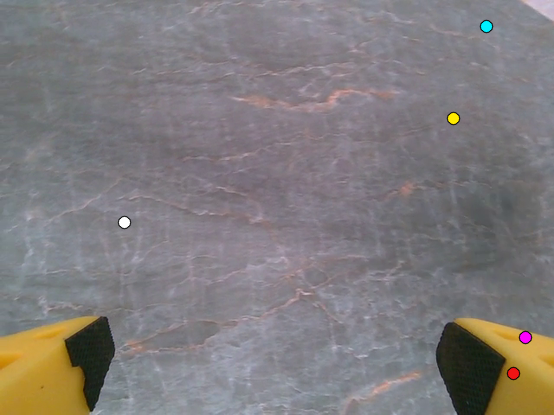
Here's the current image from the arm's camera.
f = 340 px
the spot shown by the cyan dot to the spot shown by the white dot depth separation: 205 mm.
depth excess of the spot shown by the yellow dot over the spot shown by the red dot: 311 mm.
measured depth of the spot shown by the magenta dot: 76 mm.
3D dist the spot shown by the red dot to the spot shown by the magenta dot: 14 mm.
